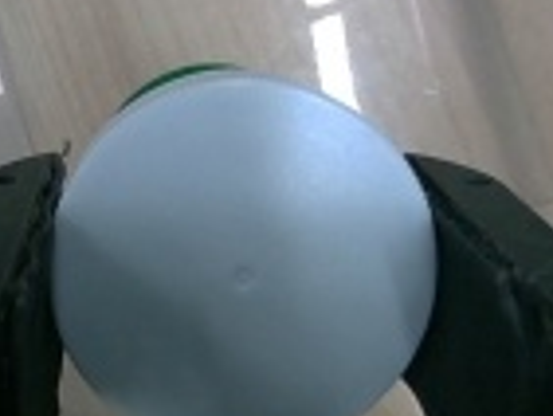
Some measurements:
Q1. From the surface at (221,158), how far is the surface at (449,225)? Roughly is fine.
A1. 24 mm

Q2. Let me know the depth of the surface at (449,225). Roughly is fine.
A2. 91 mm

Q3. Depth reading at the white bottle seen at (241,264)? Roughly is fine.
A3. 87 mm

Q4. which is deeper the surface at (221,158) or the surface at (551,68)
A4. The surface at (551,68)

